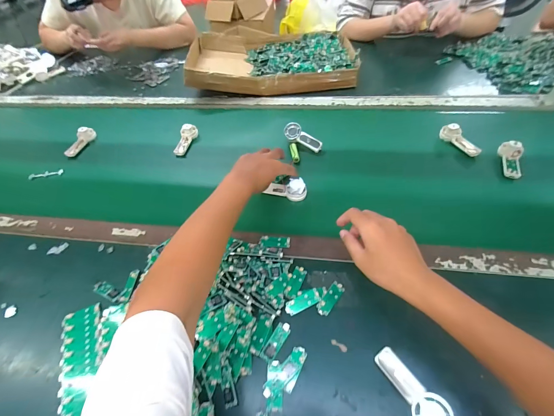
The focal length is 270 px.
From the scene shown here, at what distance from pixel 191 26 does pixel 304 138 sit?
81.1 cm

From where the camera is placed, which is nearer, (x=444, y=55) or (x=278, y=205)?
(x=278, y=205)

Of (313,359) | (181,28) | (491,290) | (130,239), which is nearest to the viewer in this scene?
(313,359)

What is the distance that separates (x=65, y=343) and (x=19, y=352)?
67mm

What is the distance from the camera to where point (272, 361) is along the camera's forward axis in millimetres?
353

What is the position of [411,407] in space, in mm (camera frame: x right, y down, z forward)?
(148, 219, 301)

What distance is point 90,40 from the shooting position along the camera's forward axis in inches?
35.71

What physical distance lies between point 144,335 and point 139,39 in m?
1.089

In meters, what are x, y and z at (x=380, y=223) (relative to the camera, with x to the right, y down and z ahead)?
(0.128, 0.019, 0.341)

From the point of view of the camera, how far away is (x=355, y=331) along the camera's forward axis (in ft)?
1.216

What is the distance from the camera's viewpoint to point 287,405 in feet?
1.069

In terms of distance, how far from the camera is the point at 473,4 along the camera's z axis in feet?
2.761

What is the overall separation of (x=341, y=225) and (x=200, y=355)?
25.3cm

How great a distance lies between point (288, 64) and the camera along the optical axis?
2.630 feet

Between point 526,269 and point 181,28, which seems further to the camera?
point 181,28

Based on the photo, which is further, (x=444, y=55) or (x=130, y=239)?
(x=444, y=55)

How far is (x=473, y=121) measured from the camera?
62.5 centimetres

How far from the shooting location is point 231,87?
760 millimetres

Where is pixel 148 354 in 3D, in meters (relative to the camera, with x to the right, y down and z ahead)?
(-0.100, 0.114, 0.214)

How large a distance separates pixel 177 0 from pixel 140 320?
1139 millimetres

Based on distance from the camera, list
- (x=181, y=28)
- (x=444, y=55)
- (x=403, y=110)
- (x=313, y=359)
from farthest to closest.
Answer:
(x=181, y=28) → (x=444, y=55) → (x=403, y=110) → (x=313, y=359)

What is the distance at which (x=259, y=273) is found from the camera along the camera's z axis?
16.29 inches

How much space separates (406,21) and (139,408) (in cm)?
99.3
